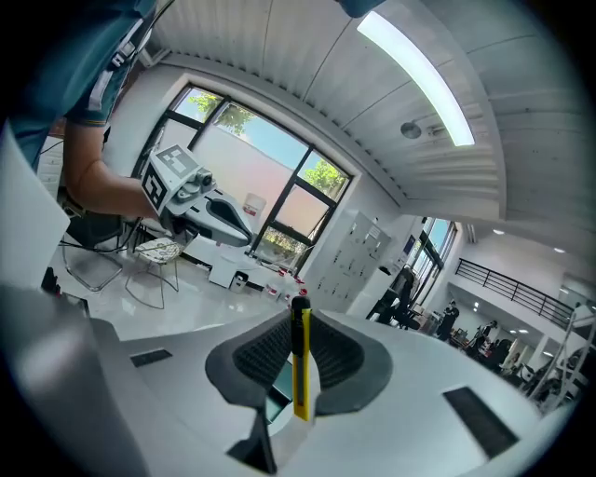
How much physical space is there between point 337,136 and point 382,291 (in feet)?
11.947

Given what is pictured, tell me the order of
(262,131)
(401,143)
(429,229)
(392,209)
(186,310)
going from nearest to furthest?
1. (186,310)
2. (401,143)
3. (262,131)
4. (392,209)
5. (429,229)

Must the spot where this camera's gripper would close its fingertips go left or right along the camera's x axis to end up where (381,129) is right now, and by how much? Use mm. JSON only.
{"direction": "right", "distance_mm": 1446}

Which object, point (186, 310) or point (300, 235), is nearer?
point (186, 310)

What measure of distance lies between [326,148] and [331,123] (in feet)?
1.823

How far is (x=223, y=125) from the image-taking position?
2.439m

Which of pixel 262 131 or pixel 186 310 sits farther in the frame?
pixel 262 131

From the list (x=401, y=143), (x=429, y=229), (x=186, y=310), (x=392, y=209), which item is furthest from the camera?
(x=429, y=229)

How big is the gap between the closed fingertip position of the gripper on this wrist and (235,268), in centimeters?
258.2

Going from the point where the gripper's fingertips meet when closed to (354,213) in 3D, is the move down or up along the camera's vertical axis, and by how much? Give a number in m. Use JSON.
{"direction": "up", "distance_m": 0.486}

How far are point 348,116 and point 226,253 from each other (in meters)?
3.305

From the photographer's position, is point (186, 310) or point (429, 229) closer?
point (186, 310)

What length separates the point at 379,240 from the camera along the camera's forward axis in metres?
2.719

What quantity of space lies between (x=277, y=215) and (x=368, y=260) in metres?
2.198

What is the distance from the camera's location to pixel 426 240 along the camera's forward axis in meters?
4.532

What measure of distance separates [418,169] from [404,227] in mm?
1980

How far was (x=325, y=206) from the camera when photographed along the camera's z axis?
3.379 meters

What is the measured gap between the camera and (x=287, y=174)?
3014 mm

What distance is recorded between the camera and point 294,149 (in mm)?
2929

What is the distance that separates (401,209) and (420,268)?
3.440 m

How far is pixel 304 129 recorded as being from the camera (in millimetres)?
2555

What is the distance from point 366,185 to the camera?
3058mm

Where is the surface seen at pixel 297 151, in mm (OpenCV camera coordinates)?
(-29, -1960, 2950)

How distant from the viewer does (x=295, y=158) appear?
297.9 cm

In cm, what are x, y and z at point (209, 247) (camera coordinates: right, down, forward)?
(-174.7, 20.9, 250.7)

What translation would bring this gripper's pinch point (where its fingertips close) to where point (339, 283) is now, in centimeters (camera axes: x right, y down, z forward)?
(82.9, 89.8, 261.0)

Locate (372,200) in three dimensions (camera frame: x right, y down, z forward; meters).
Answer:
(1.820, -0.884, 3.176)
